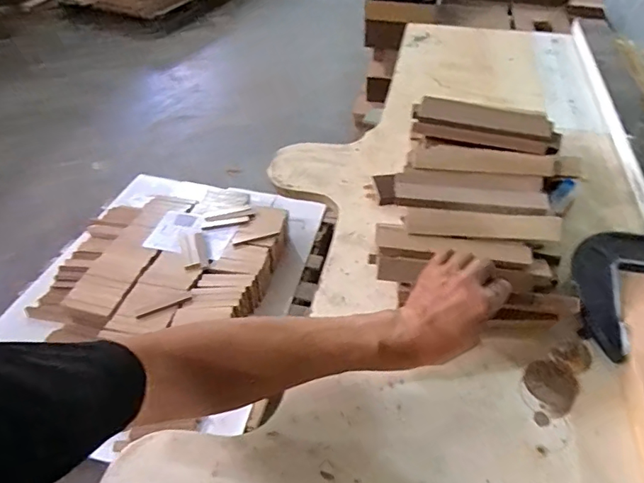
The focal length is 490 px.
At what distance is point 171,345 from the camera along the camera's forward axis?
412 millimetres

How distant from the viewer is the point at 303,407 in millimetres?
497

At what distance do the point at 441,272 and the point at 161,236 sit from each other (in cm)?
154.2

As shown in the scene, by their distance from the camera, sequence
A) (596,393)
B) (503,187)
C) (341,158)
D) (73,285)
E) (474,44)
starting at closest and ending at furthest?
(596,393) < (503,187) < (341,158) < (474,44) < (73,285)

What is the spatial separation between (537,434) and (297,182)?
1.606 feet

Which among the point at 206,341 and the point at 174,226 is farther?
the point at 174,226

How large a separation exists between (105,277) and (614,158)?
5.369 ft

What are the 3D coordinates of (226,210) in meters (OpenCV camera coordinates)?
(-0.388, -0.126, 2.000)

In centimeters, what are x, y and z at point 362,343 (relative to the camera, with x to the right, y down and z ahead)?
(3.8, 9.5, 45.1)

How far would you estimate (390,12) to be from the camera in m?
2.617

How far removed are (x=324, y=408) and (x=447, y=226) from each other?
259mm

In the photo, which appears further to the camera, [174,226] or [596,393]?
[174,226]

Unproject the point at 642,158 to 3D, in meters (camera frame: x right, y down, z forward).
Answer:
(0.515, -0.133, 0.765)

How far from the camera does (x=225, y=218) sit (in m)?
1.960

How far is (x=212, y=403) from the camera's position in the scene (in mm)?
441

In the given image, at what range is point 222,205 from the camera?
6.656ft

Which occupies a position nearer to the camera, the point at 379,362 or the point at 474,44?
the point at 379,362

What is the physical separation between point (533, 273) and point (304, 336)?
11.33 inches

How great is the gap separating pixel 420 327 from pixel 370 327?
4.7cm

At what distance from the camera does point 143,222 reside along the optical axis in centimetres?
195.0

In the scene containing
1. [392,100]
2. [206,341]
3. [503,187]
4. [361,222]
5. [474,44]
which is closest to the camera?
[206,341]

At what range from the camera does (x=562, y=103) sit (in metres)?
0.967

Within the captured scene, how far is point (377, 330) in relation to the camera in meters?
0.460
